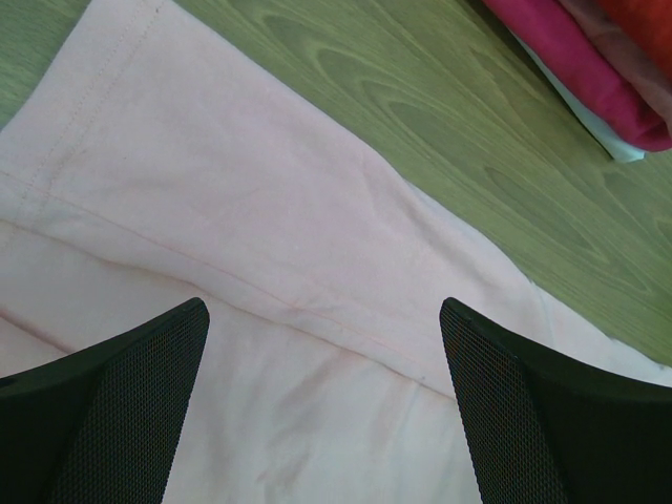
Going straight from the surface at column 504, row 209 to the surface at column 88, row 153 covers 283 millimeters.
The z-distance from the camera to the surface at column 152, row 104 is 206 millimeters.
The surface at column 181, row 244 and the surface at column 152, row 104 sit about 72 millimeters from each other.
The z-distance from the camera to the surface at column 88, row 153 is 194 millimeters.
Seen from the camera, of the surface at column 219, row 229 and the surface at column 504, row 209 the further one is the surface at column 504, row 209.
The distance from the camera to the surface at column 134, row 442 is 97 millimeters.
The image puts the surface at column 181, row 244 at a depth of 215 millimeters.
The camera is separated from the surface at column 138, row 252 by 206 millimeters.
